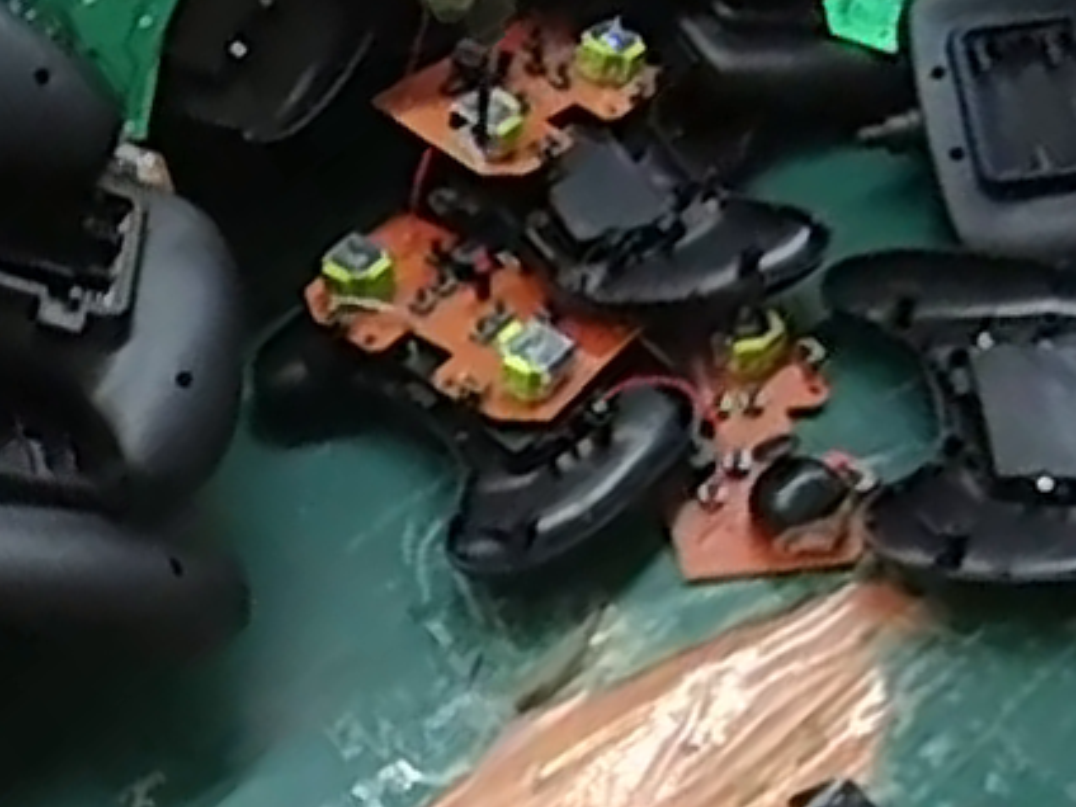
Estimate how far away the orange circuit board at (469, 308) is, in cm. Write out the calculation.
Endpoints: (331, 251), (591, 387)
Actual span ≈ 8.7 cm
Span in the image = √((591 - 331)² + (387 - 251)²) = 293 px
Focal length ≈ 1730 px
Distance = focal length · actual span / span in the image = 1730 · 8.7 / 293 = 51.4 cm
